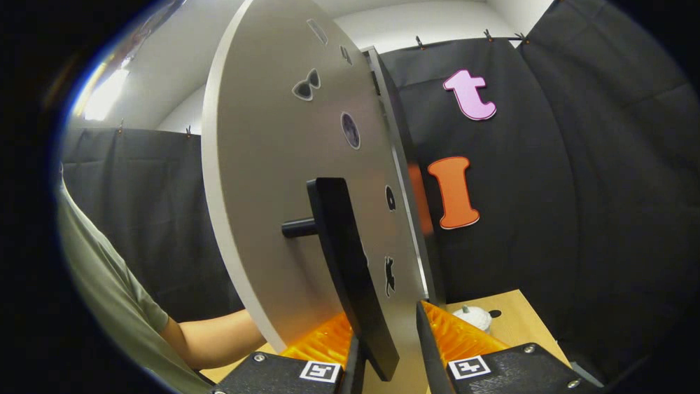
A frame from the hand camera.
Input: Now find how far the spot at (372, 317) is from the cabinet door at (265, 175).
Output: About 93mm apart.
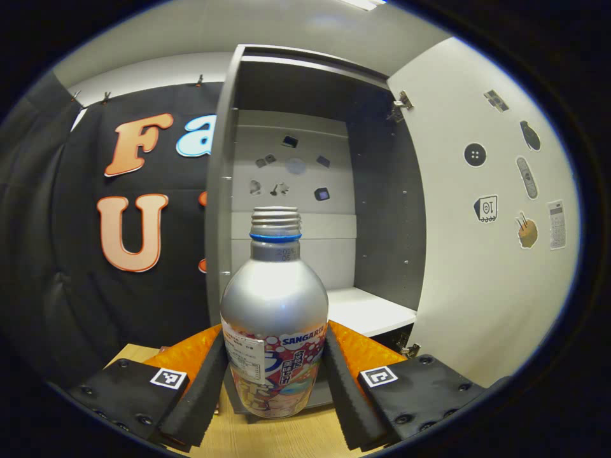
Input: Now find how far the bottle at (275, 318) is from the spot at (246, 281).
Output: About 26mm apart.
